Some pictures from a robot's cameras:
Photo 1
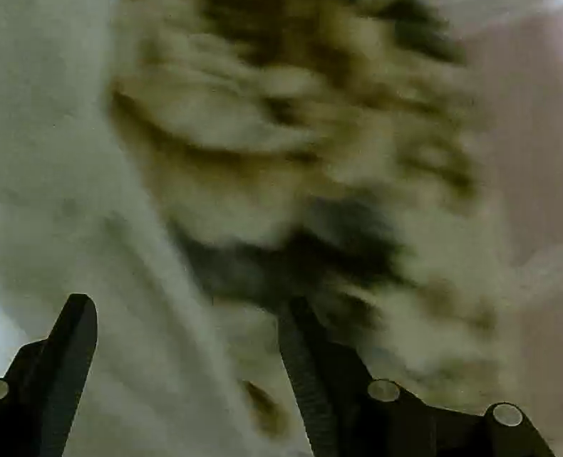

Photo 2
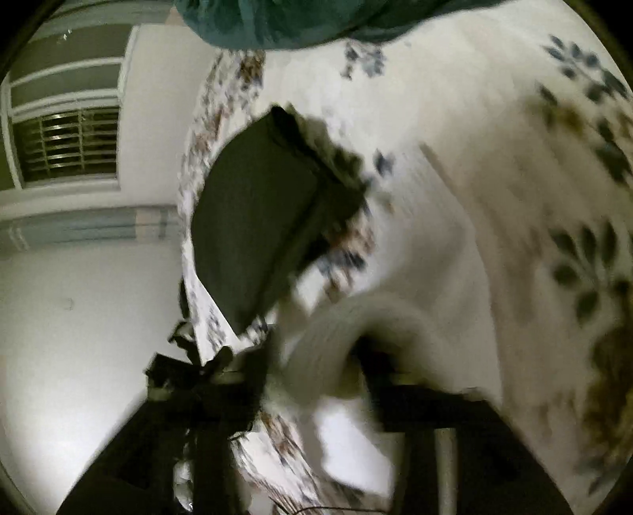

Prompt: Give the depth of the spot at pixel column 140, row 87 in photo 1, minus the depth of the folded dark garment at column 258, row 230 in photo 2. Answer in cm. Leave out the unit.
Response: -11.3

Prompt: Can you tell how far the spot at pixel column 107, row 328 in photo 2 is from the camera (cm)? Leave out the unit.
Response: 172.1

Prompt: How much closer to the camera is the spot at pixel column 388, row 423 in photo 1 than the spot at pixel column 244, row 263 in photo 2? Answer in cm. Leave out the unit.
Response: 29.0

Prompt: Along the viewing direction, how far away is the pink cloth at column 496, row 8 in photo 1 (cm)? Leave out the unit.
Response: 19.6

